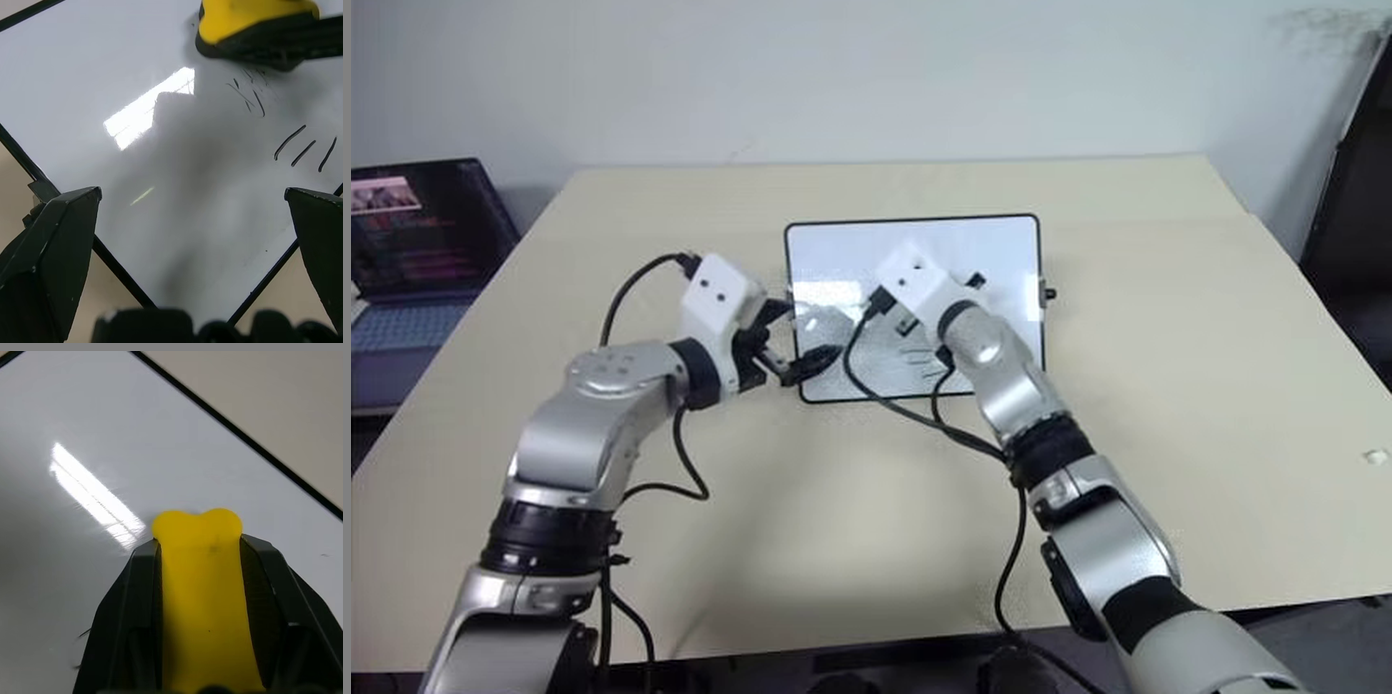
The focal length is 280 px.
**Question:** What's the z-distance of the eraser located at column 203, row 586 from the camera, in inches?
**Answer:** 3.6 in.

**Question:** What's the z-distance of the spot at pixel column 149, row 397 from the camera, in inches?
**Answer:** 5.4 in.

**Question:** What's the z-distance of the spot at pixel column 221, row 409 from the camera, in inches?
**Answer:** 5.4 in.

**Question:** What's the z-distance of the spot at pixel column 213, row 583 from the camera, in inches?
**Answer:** 3.6 in.

